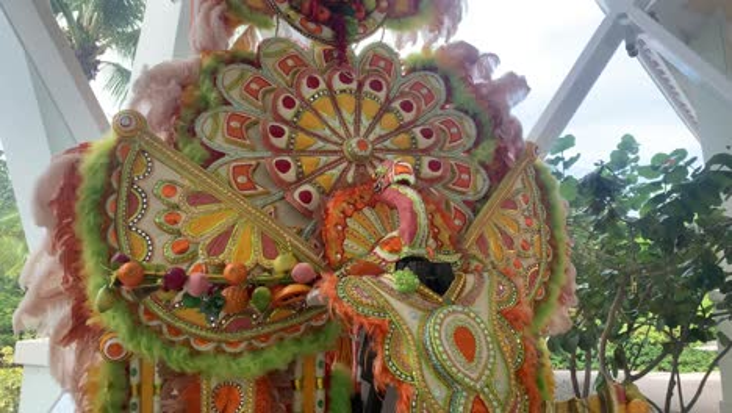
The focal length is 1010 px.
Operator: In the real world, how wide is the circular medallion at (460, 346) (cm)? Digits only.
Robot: 15
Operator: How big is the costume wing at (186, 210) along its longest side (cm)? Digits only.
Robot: 62
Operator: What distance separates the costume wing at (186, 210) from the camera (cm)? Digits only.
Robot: 277
